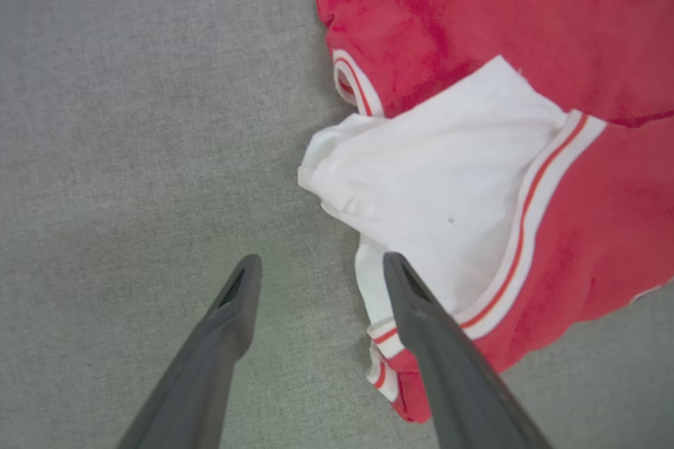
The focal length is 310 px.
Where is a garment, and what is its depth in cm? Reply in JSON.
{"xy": [548, 211], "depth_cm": 17.2}
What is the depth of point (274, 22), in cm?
20.5
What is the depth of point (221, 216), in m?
0.187
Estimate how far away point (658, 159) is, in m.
0.167
